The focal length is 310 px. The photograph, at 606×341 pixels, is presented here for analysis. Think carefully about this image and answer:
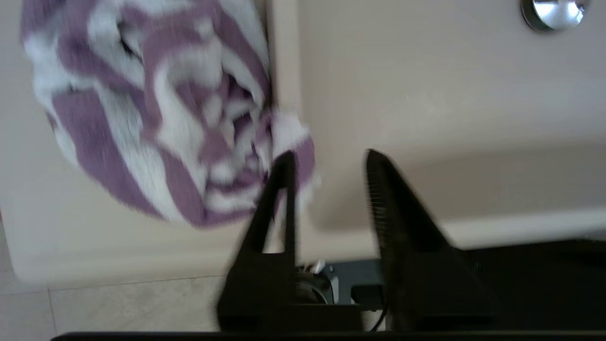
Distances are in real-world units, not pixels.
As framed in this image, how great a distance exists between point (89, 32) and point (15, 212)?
164 mm

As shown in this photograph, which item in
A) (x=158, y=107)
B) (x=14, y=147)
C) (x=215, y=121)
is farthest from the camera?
(x=14, y=147)

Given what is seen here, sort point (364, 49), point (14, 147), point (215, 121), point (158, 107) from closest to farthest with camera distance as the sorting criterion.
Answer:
point (158, 107) → point (215, 121) → point (14, 147) → point (364, 49)

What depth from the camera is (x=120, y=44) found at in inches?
7.38

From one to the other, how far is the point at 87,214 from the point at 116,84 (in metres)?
0.113

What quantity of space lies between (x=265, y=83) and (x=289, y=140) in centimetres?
5.4

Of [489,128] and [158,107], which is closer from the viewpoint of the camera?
[158,107]

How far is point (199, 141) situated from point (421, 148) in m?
0.236

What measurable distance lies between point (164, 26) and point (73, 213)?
18.1 centimetres

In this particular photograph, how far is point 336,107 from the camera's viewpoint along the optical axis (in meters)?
0.304

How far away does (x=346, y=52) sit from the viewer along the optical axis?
29.9 centimetres

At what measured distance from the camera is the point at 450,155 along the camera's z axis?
12.68 inches

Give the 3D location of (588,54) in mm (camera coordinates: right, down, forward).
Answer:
(307, -130, 329)

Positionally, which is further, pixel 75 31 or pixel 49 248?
pixel 49 248

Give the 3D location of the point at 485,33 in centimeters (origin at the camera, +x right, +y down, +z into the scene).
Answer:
(18.8, -14.6, 31.6)

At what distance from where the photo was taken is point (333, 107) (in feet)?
0.995

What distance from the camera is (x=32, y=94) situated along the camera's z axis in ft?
0.752

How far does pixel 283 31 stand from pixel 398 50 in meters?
0.163

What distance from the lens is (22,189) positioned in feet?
0.779

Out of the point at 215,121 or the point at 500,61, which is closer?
the point at 215,121

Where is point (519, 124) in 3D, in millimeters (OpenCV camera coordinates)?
(234, -55, 331)

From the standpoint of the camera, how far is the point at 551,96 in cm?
33.2

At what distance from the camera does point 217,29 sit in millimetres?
196
